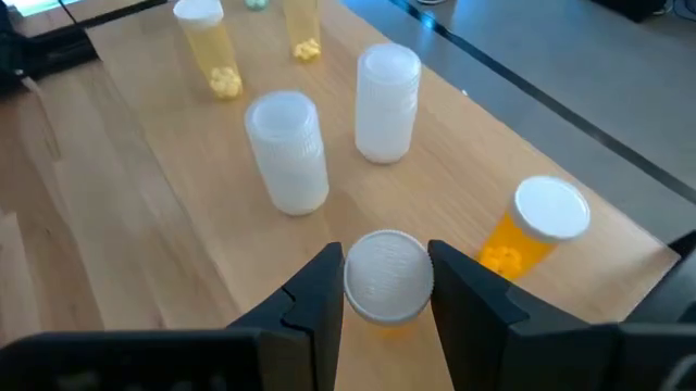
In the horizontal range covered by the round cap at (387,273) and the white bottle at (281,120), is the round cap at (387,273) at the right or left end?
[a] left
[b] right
[b]
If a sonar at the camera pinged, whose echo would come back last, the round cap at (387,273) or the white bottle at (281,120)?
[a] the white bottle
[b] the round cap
[a]
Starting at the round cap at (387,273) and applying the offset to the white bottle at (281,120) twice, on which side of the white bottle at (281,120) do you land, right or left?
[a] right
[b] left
[b]
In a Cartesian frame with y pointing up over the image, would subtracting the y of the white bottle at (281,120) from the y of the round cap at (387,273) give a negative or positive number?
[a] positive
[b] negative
[b]
